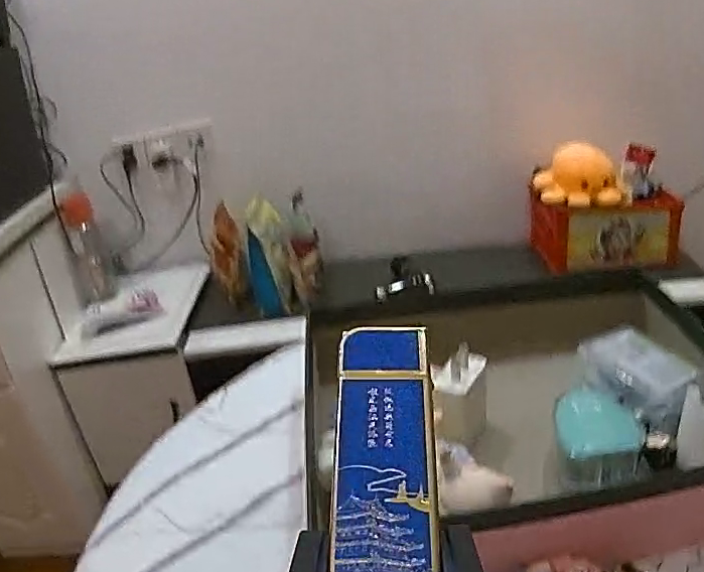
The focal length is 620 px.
Measured from the camera, the farther of the tray at [655, 522] and the blue lacquered case at [385, 522] is the tray.
The z-distance from the camera to the bed at [212, 512] is 36.0 centimeters.
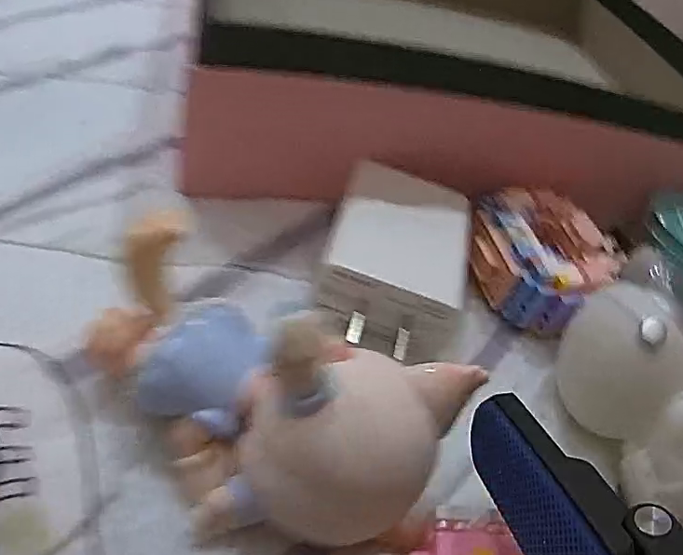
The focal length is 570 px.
Measured from the camera, the farther of the spot at pixel [9, 60] and the spot at pixel [590, 517] is the spot at pixel [9, 60].
The z-distance from the camera to the spot at pixel [547, 357] is 16.5 centimeters.
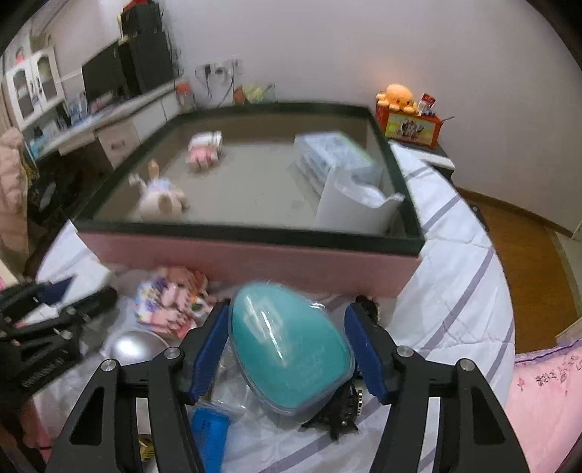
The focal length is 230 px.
Measured from the camera, the farther of the blue packet at [208, 423] and the spot at pixel [217, 260] is the spot at pixel [217, 260].
The z-distance from the camera to the teal egg-shaped case at [291, 352] is 8.7 centimeters.
